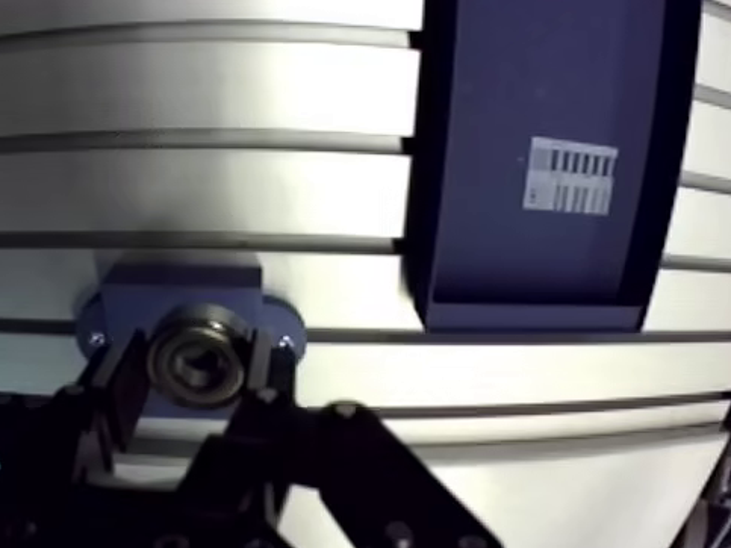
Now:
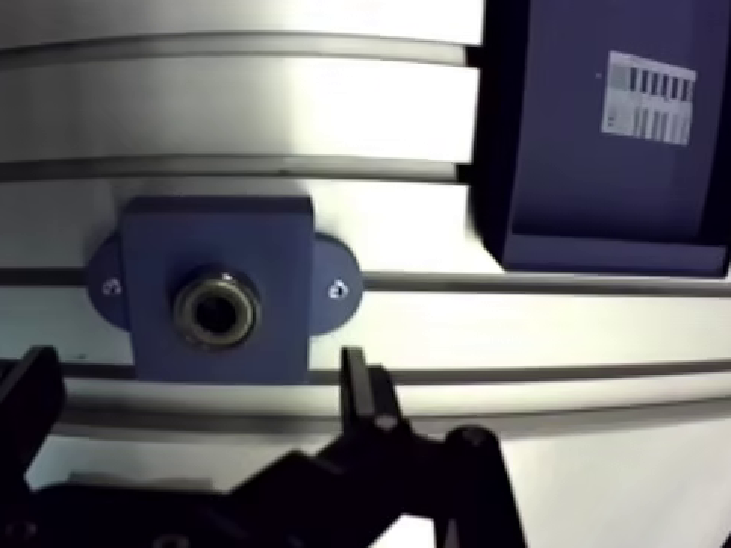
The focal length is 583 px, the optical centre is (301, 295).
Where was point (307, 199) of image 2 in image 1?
[259, 269]
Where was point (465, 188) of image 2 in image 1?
[399, 258]
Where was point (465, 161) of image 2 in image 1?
[398, 236]
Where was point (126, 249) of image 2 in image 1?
[109, 311]
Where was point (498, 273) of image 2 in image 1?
[424, 332]
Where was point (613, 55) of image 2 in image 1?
[536, 140]
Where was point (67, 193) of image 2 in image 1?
[58, 258]
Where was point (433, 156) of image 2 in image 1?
[370, 232]
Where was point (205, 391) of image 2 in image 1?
[177, 422]
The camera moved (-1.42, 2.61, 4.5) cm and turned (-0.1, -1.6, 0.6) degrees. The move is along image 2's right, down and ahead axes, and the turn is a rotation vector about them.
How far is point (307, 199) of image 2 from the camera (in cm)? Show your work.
In image 1: (259, 269)
Lens distortion: small
Without the rotation = (259, 269) rotated by (0.1, 1.6, -0.6) degrees = (275, 268)
Shift in y = 268 - 199 = 69 px
Pixels from centre = 268 - 295 = -27 px
Depth = (focal length * move down - pixels from centre * move ahead) / shift = (583 * 2.61 - (-27) * 4.5) / 69 = (1521.63 - (-121.5)) / 69 = 1643.13 / 69 = 23.8 cm
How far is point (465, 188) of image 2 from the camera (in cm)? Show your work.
In image 1: (399, 258)
Lens distortion: too large to triangulate
Depth by eye ≈ 23.6 cm
